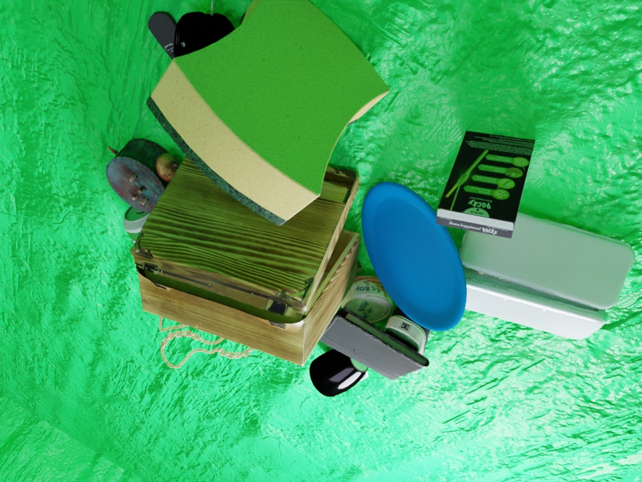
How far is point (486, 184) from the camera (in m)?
0.700
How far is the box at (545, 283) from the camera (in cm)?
82.4
